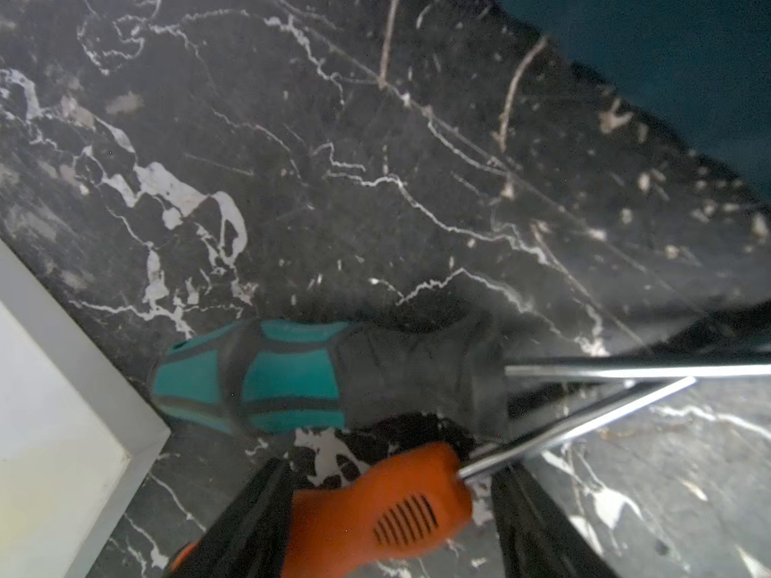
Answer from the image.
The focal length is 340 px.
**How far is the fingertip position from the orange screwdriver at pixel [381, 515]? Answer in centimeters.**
Around 1.7 centimeters, I'd say.

